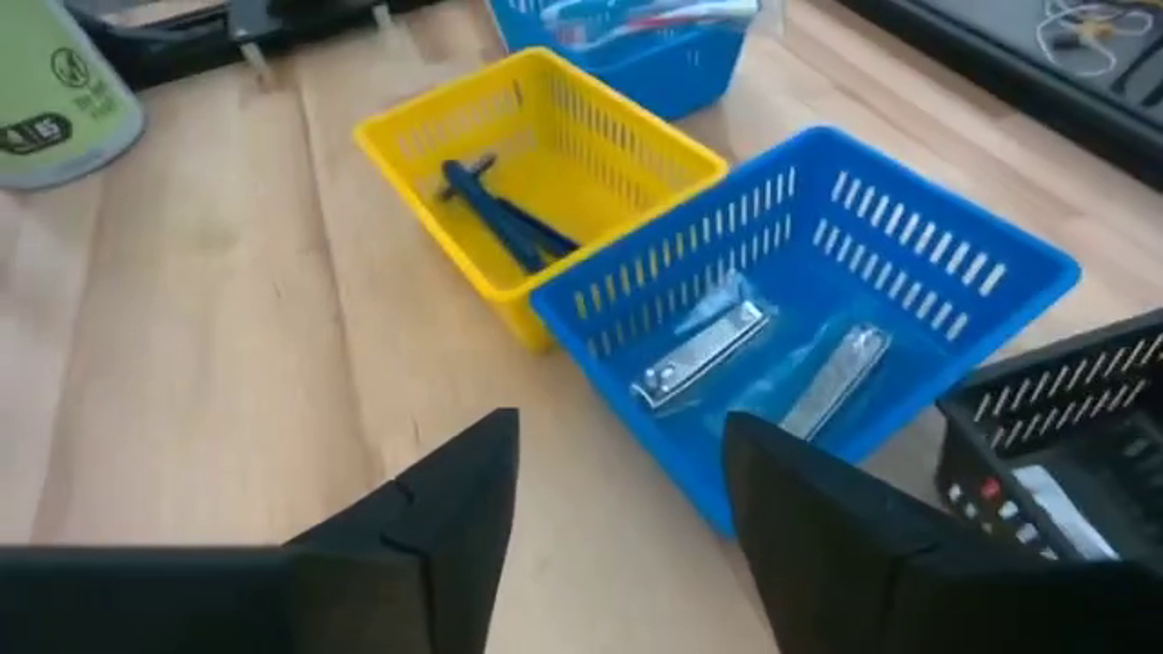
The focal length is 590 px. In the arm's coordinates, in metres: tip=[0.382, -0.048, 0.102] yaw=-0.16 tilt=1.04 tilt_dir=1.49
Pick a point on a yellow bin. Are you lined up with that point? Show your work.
Yellow bin: pixel (595, 166)
Where the gripper would land if it went straight down: (650, 597)
Error right in the image ≈ -0.013 m
Error up in the image ≈ 0.214 m
Image right, in the arm's axes = (cos(yaw), sin(yaw)) = (cos(-0.16), sin(-0.16)) = (0.987, -0.159)
Image up, in the arm's axes = (-sin(yaw), cos(yaw)) = (0.159, 0.987)
Move = error right × image right + error up × image up = -0.013 × (0.987, -0.159) + 0.214 × (0.159, 0.987) = (0.021, 0.213) m
New position = tip + move = (0.382, -0.048) + (0.021, 0.213) = (0.403, 0.165) m
Distance to move = √(0.021² + 0.213²) = 0.214 m
Lined up (within 0.02 m)? 0.214 ≥ 0.02, so no
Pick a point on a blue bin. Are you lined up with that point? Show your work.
Blue bin: pixel (845, 235)
Where the gripper would land if it went straight down: (650, 597)
Error right in the image ≈ 0.097 m
Error up in the image ≈ 0.141 m
Image right, in the arm's axes = (cos(yaw), sin(yaw)) = (cos(-0.16), sin(-0.16)) = (0.987, -0.159)
Image up, in the arm's axes = (-sin(yaw), cos(yaw)) = (0.159, 0.987)
Move = error right × image right + error up × image up = 0.097 × (0.987, -0.159) + 0.141 × (0.159, 0.987) = (0.118, 0.124) m
New position = tip + move = (0.382, -0.048) + (0.118, 0.124) = (0.500, 0.076) m
Distance to move = √(0.118² + 0.124²) = 0.171 m
Lined up (within 0.02 m)? 0.171 ≥ 0.02, so no
